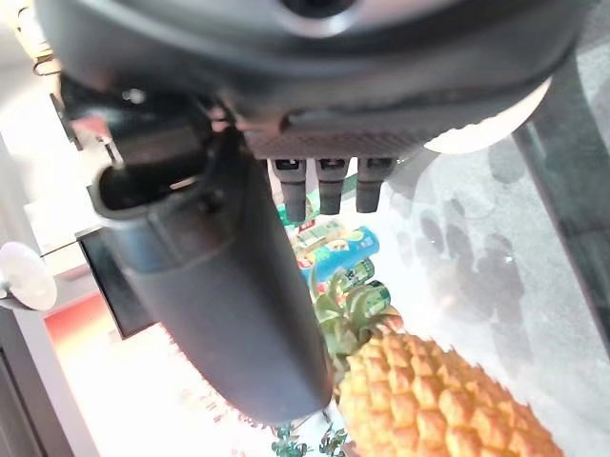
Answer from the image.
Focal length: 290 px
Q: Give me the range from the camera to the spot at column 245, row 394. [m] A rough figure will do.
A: 0.09 m
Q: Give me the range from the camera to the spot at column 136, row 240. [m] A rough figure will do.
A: 0.05 m
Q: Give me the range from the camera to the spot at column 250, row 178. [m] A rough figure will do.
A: 0.06 m
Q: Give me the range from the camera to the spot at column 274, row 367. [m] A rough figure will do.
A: 0.09 m
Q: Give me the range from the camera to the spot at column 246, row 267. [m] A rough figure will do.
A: 0.07 m
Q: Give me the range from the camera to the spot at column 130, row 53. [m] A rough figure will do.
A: 0.04 m
